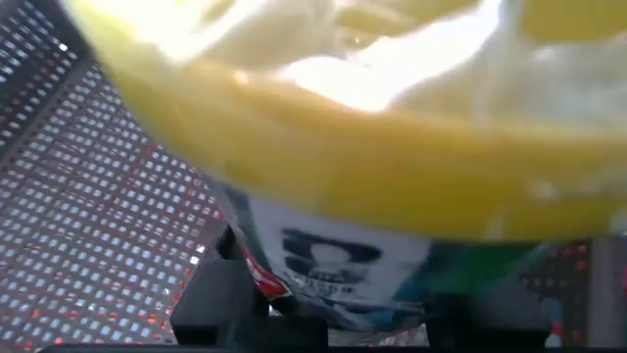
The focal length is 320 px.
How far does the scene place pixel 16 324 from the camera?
0.897ft

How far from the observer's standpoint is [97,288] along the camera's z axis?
0.288 meters

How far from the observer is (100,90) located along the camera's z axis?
1.132 ft

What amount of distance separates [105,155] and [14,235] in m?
0.106

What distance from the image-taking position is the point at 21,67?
320mm

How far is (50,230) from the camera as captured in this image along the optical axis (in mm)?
301

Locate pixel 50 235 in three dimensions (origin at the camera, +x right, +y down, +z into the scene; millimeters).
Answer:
(-245, 51, 299)

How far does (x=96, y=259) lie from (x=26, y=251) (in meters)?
0.063

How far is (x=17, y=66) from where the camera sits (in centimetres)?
31.8

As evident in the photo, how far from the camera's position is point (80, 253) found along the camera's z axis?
296mm

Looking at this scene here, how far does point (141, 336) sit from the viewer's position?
0.277 metres

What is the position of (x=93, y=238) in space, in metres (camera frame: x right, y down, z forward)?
(-0.205, 0.054, 0.301)

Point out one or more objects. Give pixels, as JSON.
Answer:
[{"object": "lid", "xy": [372, 147]}]

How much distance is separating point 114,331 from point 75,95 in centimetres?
24.3

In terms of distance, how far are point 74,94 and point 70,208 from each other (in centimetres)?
12.4
